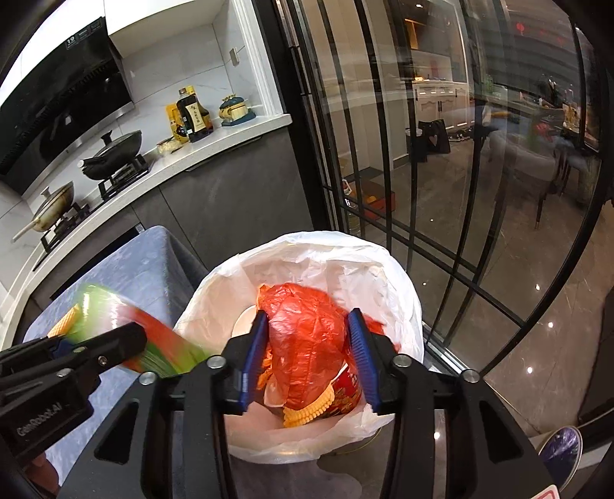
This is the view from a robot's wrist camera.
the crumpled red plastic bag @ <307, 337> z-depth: 101 mm
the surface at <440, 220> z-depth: 517 mm
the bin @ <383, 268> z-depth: 235 mm
